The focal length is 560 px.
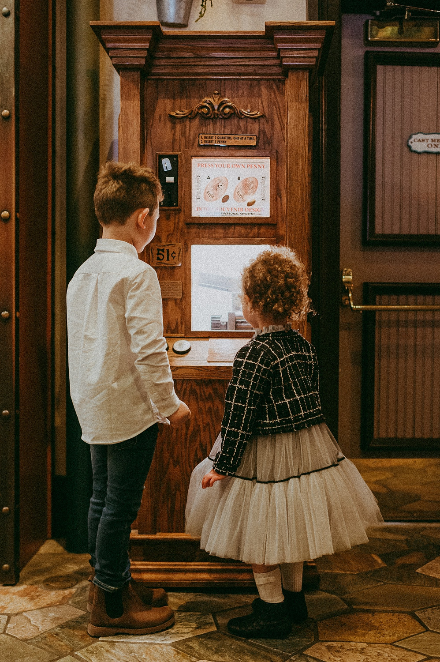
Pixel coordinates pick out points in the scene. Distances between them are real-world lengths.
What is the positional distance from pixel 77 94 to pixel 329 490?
2236mm

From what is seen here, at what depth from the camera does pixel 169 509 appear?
95.1 inches

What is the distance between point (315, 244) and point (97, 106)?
1.36m

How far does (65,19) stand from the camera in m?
2.94

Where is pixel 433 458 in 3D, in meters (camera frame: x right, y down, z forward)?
(1.29, 0.77, 3.37)

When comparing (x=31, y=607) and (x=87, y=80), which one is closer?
(x=31, y=607)

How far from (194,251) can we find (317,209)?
3.15 ft

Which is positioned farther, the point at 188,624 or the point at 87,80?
the point at 87,80

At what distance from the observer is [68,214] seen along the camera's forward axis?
2.84 meters

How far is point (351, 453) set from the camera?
3348 mm

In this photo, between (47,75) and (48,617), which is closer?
(48,617)

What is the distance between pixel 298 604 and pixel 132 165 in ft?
5.68

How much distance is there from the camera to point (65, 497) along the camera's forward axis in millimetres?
2982

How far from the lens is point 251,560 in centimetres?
185

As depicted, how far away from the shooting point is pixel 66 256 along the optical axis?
2900 millimetres

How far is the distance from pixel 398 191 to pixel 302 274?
5.10ft

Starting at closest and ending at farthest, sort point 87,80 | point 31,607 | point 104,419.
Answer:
point 104,419 < point 31,607 < point 87,80

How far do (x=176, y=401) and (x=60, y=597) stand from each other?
3.72ft

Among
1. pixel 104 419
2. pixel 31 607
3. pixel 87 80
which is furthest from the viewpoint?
pixel 87 80

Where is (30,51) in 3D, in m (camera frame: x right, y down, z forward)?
(-0.88, -1.30, 2.60)

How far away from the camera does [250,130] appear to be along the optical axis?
8.10 ft

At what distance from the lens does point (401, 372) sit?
332 cm

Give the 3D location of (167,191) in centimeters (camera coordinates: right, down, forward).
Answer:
(-23, -62, 247)
